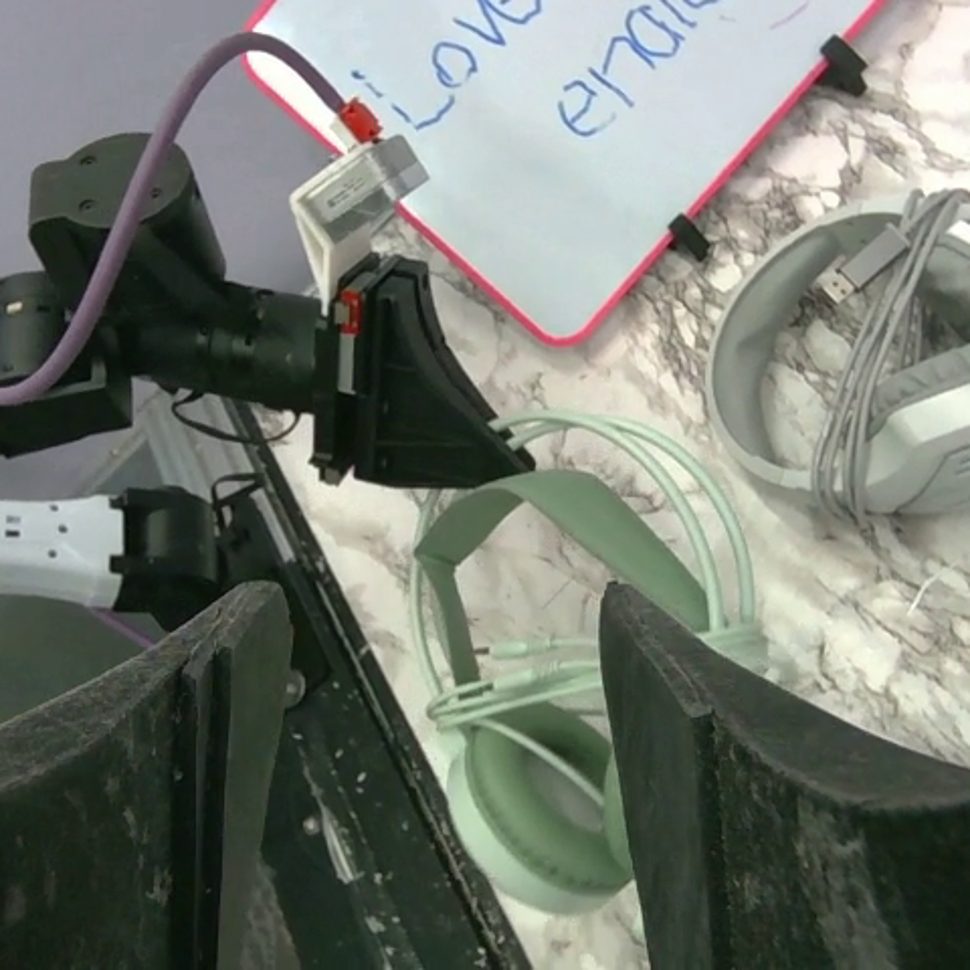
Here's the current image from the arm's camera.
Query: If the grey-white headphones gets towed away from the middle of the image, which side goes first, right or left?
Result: right
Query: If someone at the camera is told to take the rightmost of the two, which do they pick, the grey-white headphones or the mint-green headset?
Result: the grey-white headphones
